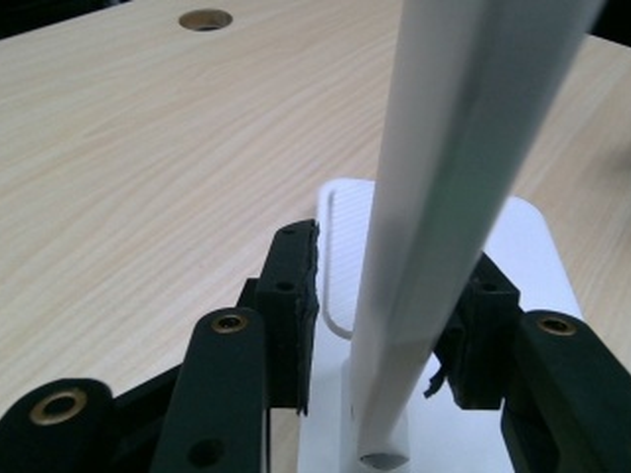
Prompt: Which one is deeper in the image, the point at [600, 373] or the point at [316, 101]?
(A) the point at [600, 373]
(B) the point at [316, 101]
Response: (B)

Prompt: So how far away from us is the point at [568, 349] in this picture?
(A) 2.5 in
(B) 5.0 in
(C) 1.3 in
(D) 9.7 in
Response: (A)

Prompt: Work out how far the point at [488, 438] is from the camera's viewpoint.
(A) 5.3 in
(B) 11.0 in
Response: (A)

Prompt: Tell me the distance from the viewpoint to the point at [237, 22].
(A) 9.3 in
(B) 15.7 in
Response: (B)

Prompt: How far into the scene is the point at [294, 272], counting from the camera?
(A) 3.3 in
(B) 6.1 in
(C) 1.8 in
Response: (A)

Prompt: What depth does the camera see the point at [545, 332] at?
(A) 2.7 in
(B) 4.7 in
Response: (A)

